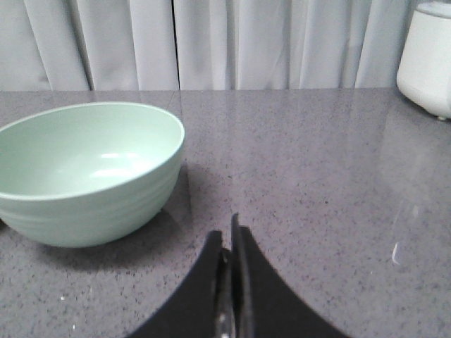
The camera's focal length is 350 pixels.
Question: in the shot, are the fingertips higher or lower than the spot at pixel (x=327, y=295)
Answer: higher

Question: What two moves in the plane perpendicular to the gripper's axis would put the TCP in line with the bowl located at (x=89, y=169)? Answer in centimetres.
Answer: 17.1 cm to the left, 9.0 cm down

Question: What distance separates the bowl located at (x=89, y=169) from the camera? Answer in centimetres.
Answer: 43.2 cm

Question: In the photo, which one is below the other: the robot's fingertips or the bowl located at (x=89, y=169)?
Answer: the robot's fingertips

